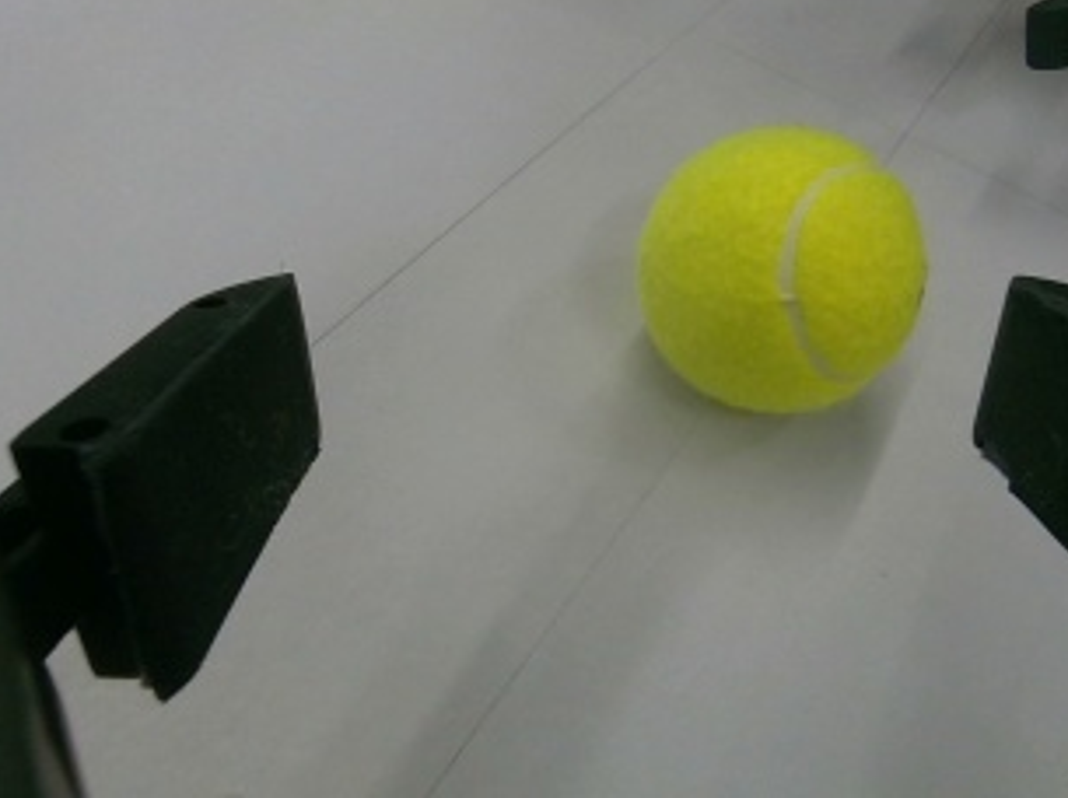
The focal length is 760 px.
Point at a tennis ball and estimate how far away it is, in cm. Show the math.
Pixel: (782, 243)
Endpoints: (639, 269), (926, 269)
Span in the image = 926 − 639 = 287 px
Actual span ≈ 6.2 cm
Depth = focal length × actual span / span in the image = 760 × 6.2 / 287 = 16.4 cm
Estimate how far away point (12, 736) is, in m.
0.043
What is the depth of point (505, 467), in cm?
18.3
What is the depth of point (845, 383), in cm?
16.6
